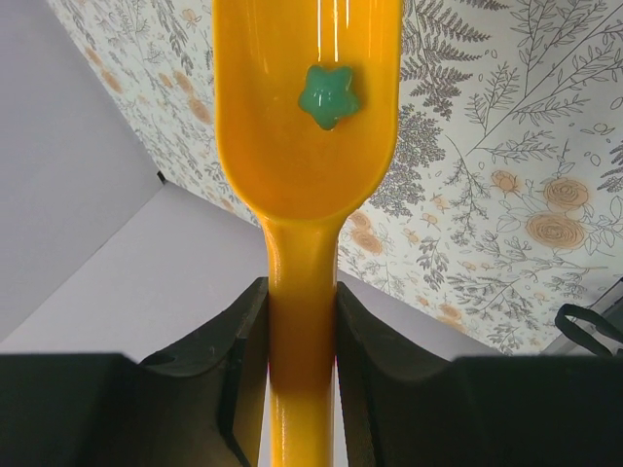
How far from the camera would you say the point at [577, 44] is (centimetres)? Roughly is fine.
19 centimetres
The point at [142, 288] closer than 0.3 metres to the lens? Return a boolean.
false
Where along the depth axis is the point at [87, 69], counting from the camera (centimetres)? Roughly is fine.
59 centimetres
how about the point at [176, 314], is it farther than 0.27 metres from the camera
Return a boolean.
true
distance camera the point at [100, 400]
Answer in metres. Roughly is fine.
0.03 metres
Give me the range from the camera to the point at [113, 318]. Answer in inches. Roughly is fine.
26 inches
